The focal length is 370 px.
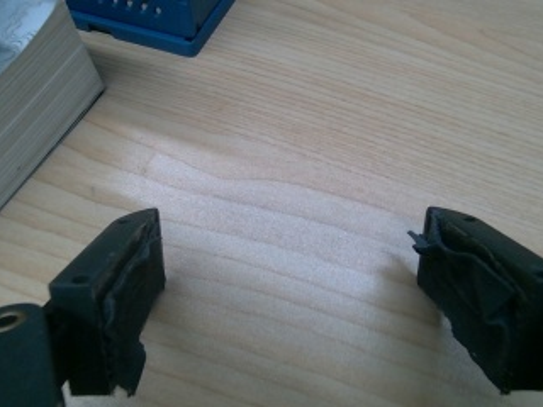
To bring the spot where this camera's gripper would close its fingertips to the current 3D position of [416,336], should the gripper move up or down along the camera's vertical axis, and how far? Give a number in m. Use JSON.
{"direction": "down", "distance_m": 0.030}

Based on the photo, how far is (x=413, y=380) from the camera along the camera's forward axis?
9.7 cm

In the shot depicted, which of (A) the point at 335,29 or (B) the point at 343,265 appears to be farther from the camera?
(A) the point at 335,29

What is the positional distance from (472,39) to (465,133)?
0.184 ft

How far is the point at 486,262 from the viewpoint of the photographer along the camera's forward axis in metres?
0.071

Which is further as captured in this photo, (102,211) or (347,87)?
(347,87)

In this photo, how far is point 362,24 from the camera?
0.168m

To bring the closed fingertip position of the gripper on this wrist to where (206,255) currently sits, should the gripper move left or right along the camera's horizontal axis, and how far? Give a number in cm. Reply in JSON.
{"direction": "left", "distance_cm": 2.5}

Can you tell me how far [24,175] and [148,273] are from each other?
0.241ft

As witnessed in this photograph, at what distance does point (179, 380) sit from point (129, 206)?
56mm

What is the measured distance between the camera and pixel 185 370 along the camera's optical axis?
0.096m

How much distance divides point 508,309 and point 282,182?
0.075 m

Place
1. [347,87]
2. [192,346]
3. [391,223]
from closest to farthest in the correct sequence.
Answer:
1. [192,346]
2. [391,223]
3. [347,87]

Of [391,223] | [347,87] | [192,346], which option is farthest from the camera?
[347,87]

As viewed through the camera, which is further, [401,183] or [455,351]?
[401,183]

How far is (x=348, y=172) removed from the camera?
0.128 m

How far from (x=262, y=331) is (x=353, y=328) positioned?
2.5cm

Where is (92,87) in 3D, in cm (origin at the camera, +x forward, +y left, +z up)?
(13.6, 6.7, 4.4)

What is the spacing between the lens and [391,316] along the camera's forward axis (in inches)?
4.11

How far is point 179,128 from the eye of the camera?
135 millimetres

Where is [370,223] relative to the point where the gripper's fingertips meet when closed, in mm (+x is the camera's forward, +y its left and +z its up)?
(6, -26, 0)

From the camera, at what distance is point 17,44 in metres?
0.102

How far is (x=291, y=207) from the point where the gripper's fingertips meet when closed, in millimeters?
9

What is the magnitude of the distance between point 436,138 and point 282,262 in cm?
7.5

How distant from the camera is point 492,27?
0.169 meters

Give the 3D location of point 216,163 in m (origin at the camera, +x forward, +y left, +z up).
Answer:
(0.128, 0.019, 0.014)

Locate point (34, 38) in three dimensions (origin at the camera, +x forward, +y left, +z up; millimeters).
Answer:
(105, 69, 48)
